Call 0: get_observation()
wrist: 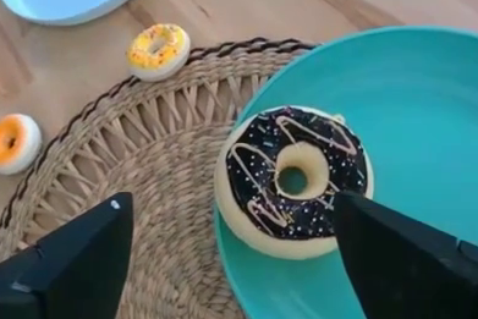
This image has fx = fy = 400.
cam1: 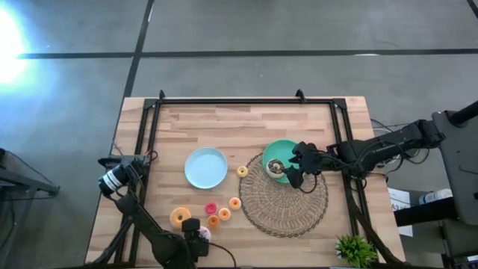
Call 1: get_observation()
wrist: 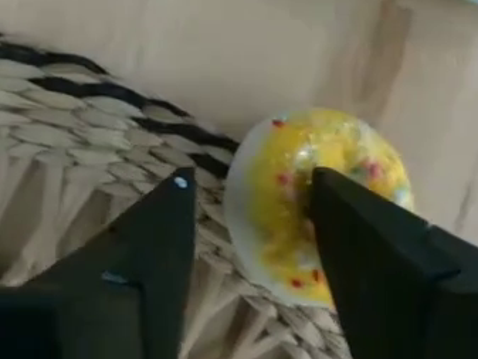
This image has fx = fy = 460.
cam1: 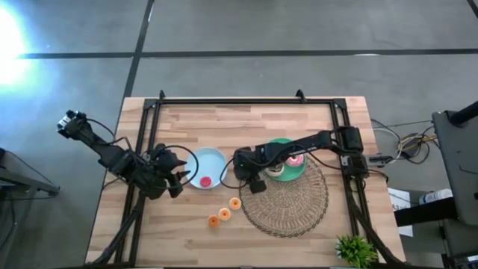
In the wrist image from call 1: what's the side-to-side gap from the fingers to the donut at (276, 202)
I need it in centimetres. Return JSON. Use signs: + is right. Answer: {"right_cm": 0.3}
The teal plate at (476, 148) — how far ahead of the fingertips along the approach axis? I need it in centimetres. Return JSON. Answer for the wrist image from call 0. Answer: {"result_cm": 11.1}
